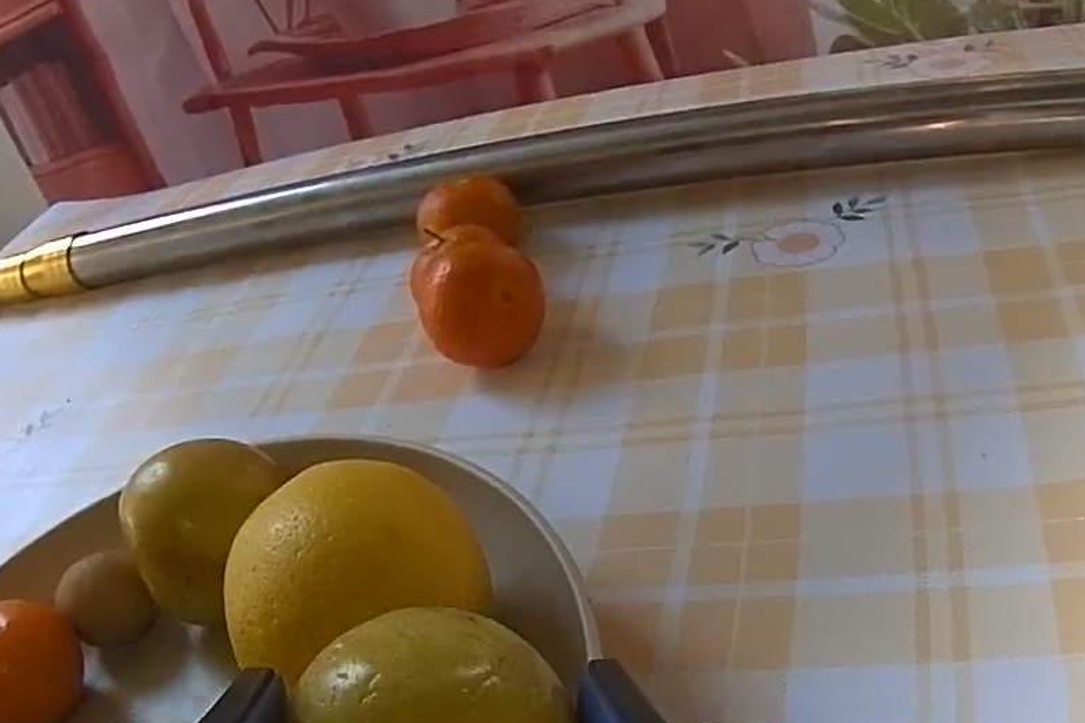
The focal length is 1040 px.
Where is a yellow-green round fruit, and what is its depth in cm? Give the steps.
Pixel: (184, 506)
Opposite edges: (153, 599), (220, 439)
Apparent span = √((220 − 153)² + (599 − 439)²) = 173 px
Actual span ≈ 4.3 cm
Depth = focal length × actual span ÷ apparent span = 1040 × 4.3 ÷ 173 = 25.8 cm
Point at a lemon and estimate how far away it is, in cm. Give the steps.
Pixel: (352, 543)
Opposite edges: (226, 604), (460, 512)
Apparent span = √((460 − 226)² + (604 − 512)²) = 251 px
Actual span ≈ 5.1 cm
Depth = focal length × actual span ÷ apparent span = 1040 × 5.1 ÷ 251 = 21.1 cm
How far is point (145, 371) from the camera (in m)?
0.414
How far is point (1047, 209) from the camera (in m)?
0.286
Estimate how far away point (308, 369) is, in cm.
36.6
